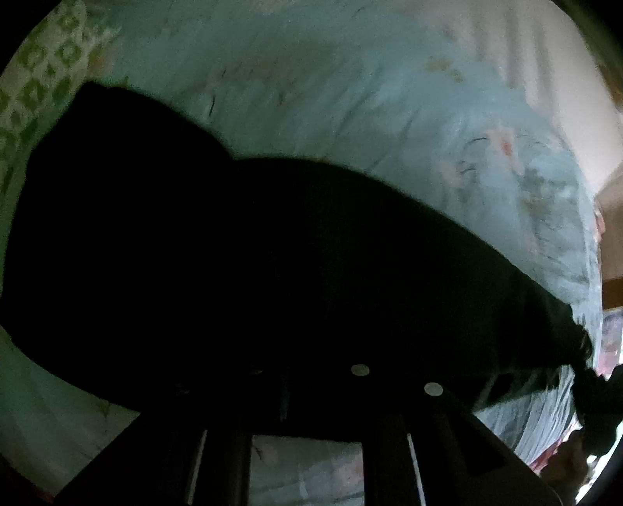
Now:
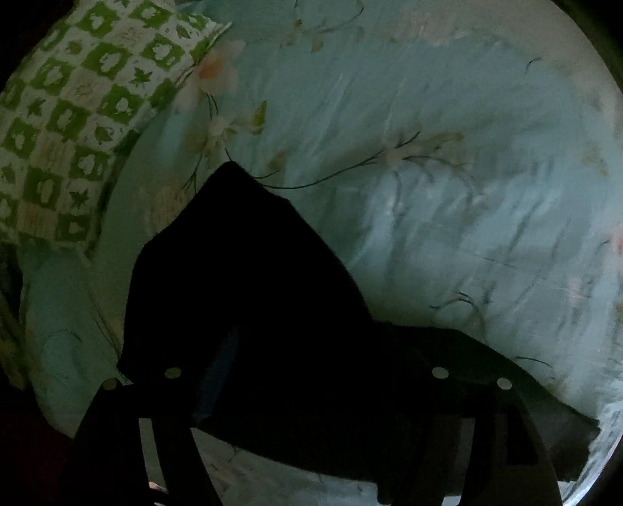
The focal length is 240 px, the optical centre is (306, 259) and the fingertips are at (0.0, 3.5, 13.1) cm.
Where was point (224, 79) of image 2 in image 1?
[106, 64]
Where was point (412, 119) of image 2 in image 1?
[234, 58]
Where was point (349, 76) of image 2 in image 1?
[190, 46]
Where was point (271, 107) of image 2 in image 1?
[132, 77]
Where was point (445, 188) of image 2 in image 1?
[256, 91]
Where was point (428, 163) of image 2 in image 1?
[242, 80]
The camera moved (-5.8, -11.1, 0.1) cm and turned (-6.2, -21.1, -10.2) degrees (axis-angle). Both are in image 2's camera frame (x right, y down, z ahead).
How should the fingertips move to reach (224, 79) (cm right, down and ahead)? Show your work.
Match in image 1: (106, 64)
Lens distortion: too large to triangulate
Depth ~ 17.8 cm
Right of the camera ~ -8.2 cm
Down from the camera ~ -17.9 cm
From the fingertips = (right, down, depth) - fingertips = (-8.2, -17.9, 17.8) - (0.0, 3.5, 13.1) = (-8.2, -21.4, 4.7) cm
Between the fingers? no
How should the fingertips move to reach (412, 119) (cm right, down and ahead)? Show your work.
Match in image 1: (234, 58)
Lens distortion: too large to triangulate
Depth ~ 15.3 cm
Right of the camera ~ 8.4 cm
Down from the camera ~ -11.1 cm
From the fingertips = (right, down, depth) - fingertips = (8.4, -11.1, 15.3) - (0.0, 3.5, 13.1) = (8.4, -14.6, 2.2) cm
Between the fingers? no
